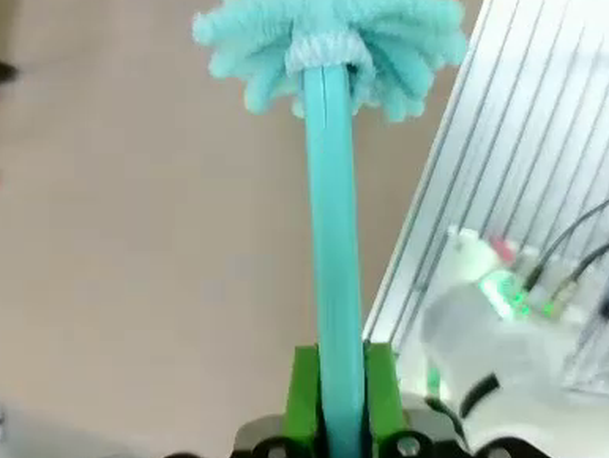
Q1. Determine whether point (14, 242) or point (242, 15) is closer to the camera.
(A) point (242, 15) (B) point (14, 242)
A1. A

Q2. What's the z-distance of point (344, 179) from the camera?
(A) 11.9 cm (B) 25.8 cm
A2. A

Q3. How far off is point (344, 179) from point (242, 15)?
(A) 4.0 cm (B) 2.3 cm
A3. A

